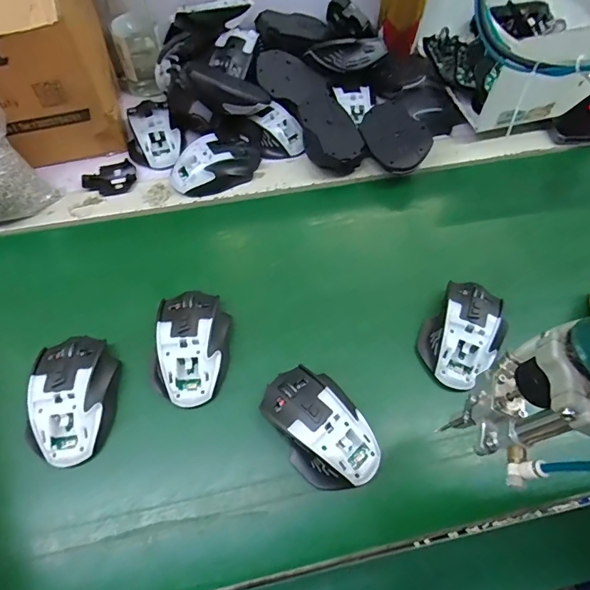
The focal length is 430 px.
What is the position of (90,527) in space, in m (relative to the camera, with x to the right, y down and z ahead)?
(-0.169, 0.193, 0.353)

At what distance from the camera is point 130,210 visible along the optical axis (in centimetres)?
52.8

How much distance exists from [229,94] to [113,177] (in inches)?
7.15

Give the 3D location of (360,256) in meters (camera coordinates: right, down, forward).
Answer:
(0.105, -0.061, 0.684)

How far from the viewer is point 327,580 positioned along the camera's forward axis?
0.332 metres

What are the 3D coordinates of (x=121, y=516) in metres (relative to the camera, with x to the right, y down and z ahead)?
(-0.145, 0.186, 0.357)

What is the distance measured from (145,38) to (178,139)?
0.568ft

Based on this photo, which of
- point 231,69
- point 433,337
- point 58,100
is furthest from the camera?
point 231,69

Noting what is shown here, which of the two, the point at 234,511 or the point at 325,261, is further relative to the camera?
the point at 325,261

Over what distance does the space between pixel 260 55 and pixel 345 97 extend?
0.131m

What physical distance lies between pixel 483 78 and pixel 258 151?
30.3 centimetres

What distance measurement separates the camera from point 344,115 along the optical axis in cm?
56.4

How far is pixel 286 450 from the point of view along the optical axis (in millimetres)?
388

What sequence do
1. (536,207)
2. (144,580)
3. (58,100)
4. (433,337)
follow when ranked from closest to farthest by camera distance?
(144,580) < (433,337) < (58,100) < (536,207)

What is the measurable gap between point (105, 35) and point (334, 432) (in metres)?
0.579

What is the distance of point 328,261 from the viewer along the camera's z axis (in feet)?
2.342

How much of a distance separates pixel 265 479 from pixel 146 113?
47.4cm

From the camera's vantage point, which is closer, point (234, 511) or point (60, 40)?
point (234, 511)

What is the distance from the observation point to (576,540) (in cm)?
33.9

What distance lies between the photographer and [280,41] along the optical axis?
0.595 metres

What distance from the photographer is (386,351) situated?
2.366ft

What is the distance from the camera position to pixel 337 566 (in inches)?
13.36

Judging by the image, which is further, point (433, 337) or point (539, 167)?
point (539, 167)
